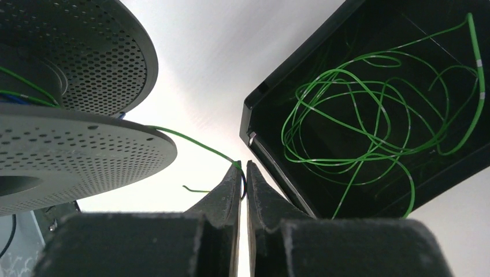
Along the approach direction, how far must the gripper still advance to reach the black tray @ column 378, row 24 (centimeters)? A rough figure will do.
Answer: Roughly 10cm.
Report the distance the black perforated spool @ column 84, row 34 lies ahead of the fingertips along the gripper's heading. (in centimeters) A rough figure will do.
Answer: Roughly 4cm.
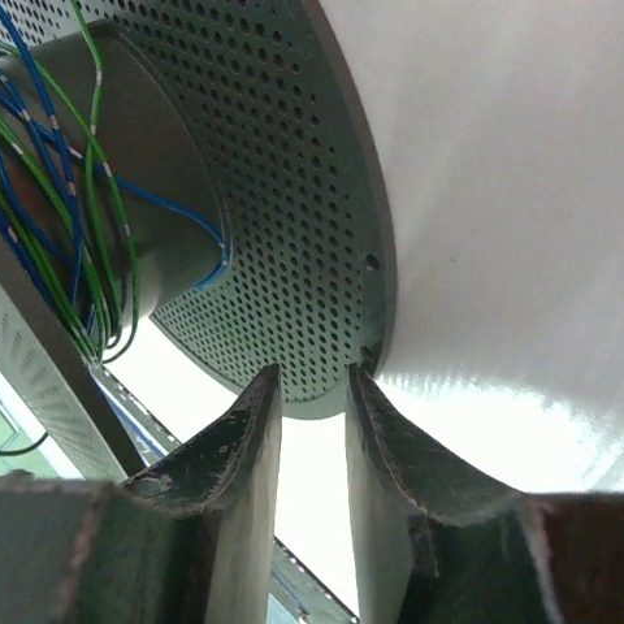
Along the approach direction, how far must the gripper still advance to reach the black perforated spool @ column 243, row 55 (centimeters)? A rough figure will do.
Answer: Roughly 3cm.
